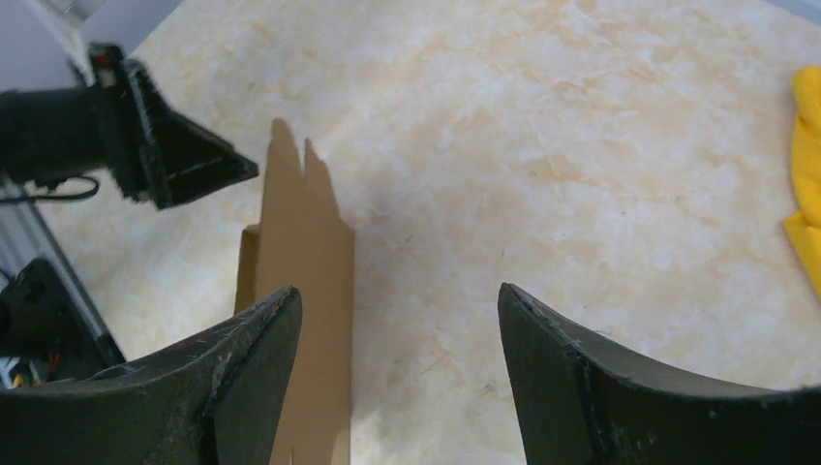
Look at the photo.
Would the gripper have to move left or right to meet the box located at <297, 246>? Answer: That's left.
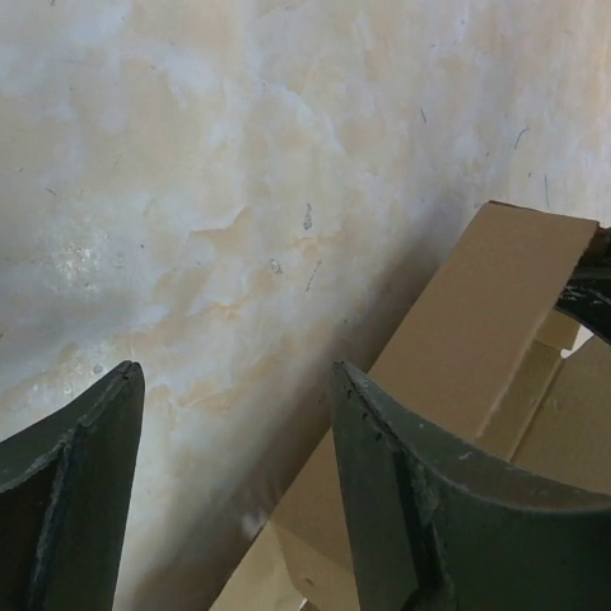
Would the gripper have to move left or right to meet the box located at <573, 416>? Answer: That's right.
